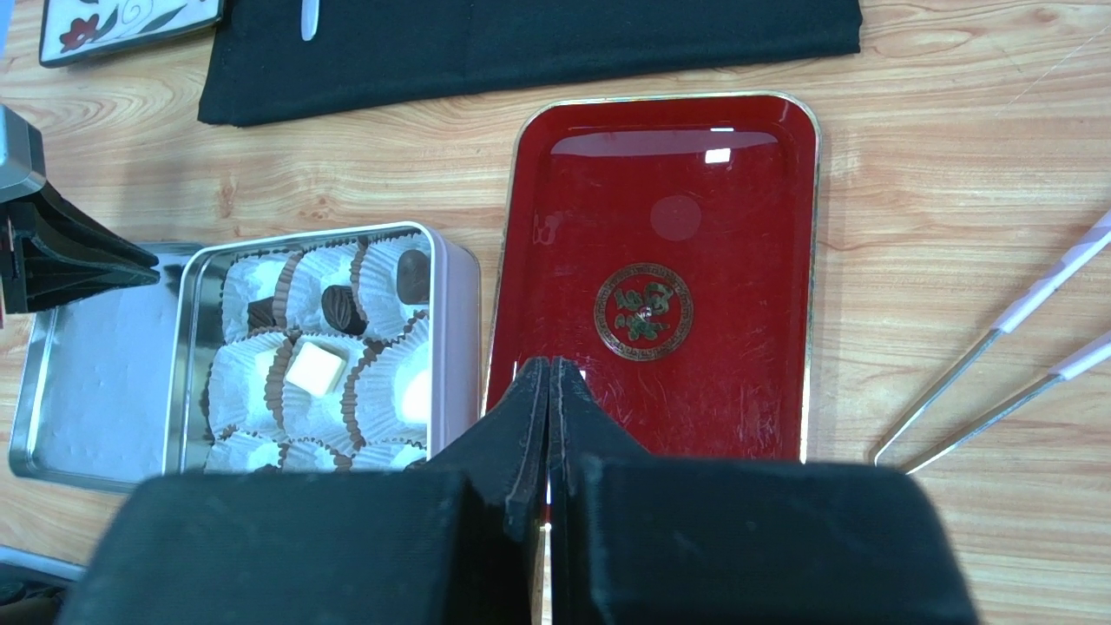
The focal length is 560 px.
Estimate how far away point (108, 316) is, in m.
0.448
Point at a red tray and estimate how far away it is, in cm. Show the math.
Location: (678, 196)
Opposite edges: (502, 264), (810, 278)
Span in the image = sqrt((810 - 502)**2 + (278 - 264)**2) = 308 px
True span ~ 16.7 cm
Depth = focal length * true span / span in the image = 560 * 16.7 / 308 = 30.4 cm
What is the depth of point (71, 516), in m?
0.427
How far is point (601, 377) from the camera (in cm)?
31.5
